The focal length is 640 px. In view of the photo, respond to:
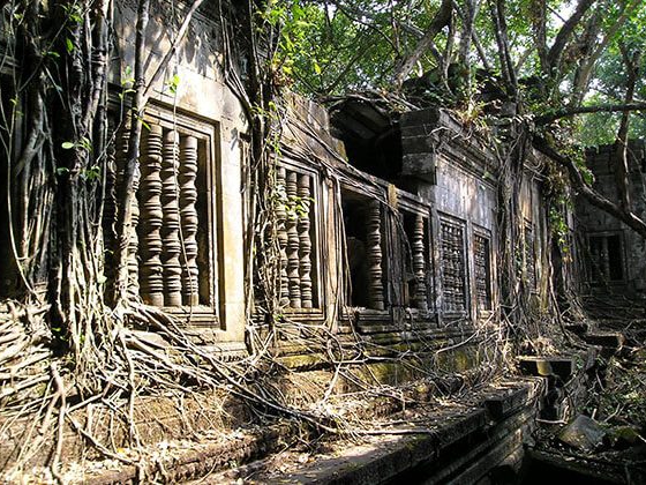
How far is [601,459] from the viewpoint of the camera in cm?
631

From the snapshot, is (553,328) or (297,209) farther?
(553,328)

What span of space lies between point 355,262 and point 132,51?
3325 millimetres

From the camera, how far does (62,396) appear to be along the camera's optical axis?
9.62 ft

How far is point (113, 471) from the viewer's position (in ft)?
9.31

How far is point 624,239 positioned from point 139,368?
1489 cm

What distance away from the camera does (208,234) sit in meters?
4.12

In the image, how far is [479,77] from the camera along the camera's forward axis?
1025 cm

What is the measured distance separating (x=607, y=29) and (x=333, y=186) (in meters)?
7.77

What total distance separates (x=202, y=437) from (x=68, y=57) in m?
2.10

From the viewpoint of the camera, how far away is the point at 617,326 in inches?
525

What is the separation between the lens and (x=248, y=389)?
13.0ft

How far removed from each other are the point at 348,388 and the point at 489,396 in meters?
1.93

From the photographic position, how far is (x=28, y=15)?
3.06 metres

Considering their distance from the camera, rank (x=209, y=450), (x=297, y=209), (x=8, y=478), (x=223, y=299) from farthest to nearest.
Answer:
(x=297, y=209), (x=223, y=299), (x=209, y=450), (x=8, y=478)

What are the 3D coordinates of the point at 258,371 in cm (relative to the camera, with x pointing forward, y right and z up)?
(416, -41, -83)

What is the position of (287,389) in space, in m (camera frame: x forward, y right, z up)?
(4.34, -0.24, -0.99)

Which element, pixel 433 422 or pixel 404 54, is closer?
pixel 433 422

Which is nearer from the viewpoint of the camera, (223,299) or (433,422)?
(223,299)

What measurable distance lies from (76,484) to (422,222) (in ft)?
16.6

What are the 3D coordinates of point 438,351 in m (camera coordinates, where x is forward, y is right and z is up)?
(6.68, 1.20, -1.13)

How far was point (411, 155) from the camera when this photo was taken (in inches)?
278

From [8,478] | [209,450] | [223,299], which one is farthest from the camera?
[223,299]
